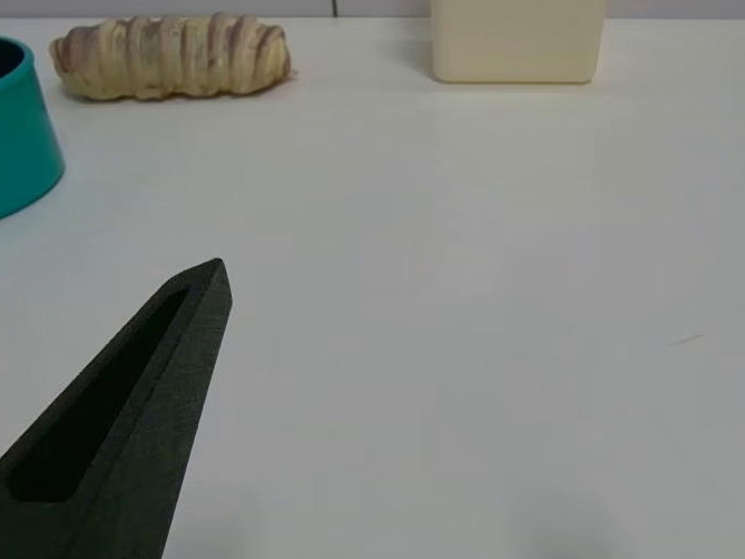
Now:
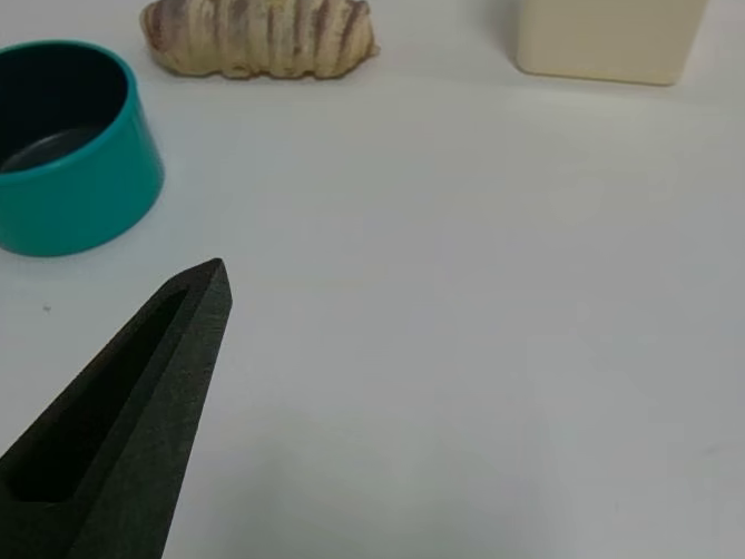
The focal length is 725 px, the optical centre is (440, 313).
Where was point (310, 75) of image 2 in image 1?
[225, 93]
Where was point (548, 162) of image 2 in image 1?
[472, 142]
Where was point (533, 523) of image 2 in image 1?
[488, 434]
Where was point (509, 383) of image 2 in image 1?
[447, 310]
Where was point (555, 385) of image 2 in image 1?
[499, 309]
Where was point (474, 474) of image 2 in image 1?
[413, 393]
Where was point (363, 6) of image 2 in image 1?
[277, 29]
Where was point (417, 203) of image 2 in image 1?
[337, 178]
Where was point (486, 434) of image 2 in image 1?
[423, 356]
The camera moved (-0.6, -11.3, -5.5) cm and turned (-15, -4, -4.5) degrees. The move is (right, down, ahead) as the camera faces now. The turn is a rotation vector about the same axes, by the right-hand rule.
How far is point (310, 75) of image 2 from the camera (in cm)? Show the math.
In image 1: (225, 93)
Lens distortion: small
Without the rotation = (225, 93) rotated by (15, 4, 4.5) degrees = (283, -148)
Disparity in y = -148 − 75 = -223 px
Pixels from centre = -148 − 313 = -461 px
Depth = (focal length × move down − pixels from centre × move ahead) ÷ disparity = (725 × (-11.3) − (-461) × (-5.5)) ÷ (-223) = (-8192.5 − 2535.5) ÷ (-223) = -10728 ÷ (-223) = 48.1 cm
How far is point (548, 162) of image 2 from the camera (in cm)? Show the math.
In image 1: (472, 142)
Lens distortion: small
Without the rotation = (472, 142) rotated by (15, 4, 4.5) degrees = (552, -73)
Disparity in y = -73 − 162 = -235 px
Pixels from centre = -73 − 313 = -386 px
Depth = (focal length × move down − pixels from centre × move ahead) ÷ disparity = (725 × (-11.3) − (-386) × (-5.5)) ÷ (-235) = (-8192.5 − 2123) ÷ (-235) = -10315.5 ÷ (-235) = 43.9 cm
